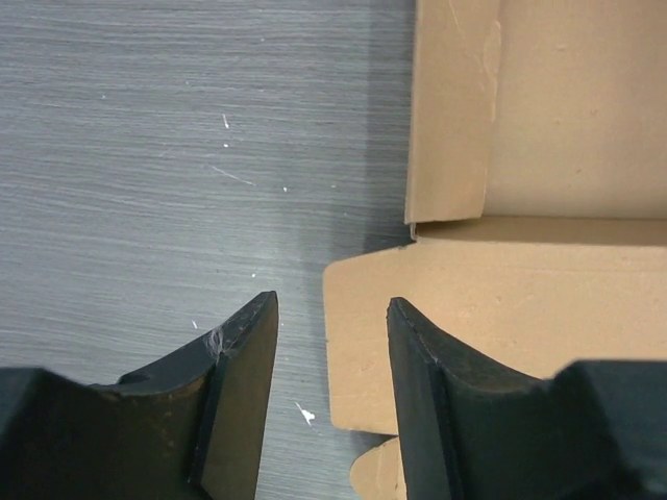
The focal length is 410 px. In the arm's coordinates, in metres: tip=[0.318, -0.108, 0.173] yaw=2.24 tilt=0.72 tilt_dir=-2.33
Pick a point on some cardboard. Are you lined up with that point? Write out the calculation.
Cardboard: pixel (547, 281)
Going straight down, the gripper lands at: (356, 238)
Offset right in the image ~ 0.119 m
Offset up in the image ~ -0.015 m
Image right, in the arm's axes = (cos(yaw), sin(yaw)) = (cos(2.24), sin(2.24)) = (-0.620, 0.784)
Image up, in the arm's axes = (-sin(yaw), cos(yaw)) = (-0.784, -0.620)
Move = offset right * image right + offset up * image up = 0.119 * (-0.620, 0.784) + (-0.015) * (-0.784, -0.620) = (-0.062, 0.103) m
Target = tip + move = (0.318, -0.108) + (-0.062, 0.103) = (0.256, -0.005) m
Distance to move = sqrt((-0.062)**2 + 0.103**2) = 0.120 m
Lined up (within 0.02 m)? 0.120 >= 0.02, so no
